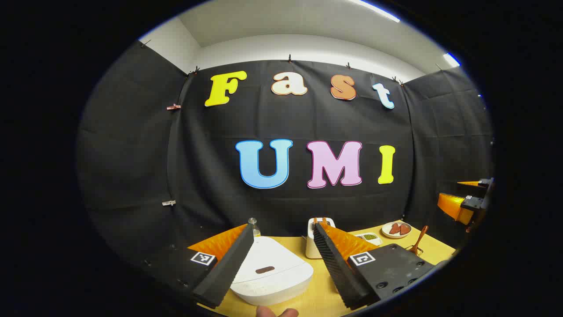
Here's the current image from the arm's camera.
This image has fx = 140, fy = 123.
Question: Which of pixel 292,246 and pixel 216,116 is at the greater distance from the camera?
Answer: pixel 216,116

Question: Does pixel 225,129 fall at a range of less than 200 cm from the camera? Answer yes or no.
Answer: yes

Question: How much distance lies between pixel 180,76 and pixel 216,116, point to point? I need it in centimetres. No need to be exact.
Answer: 61

Question: Tell me the distance between the camera and pixel 258,86. I need it in centimetres. No need to be exact.
Answer: 79

Question: Let me know the depth of pixel 172,182. I need it in centimetres. No need to be exact.
Answer: 69

Question: What's the depth of pixel 180,76 in this frame? I need it in centimetres. No need to be exact.
Answer: 70

Question: Tell me the distance from the viewpoint to pixel 323,127. I need it in centimetres. No need to be exact.
Answer: 78

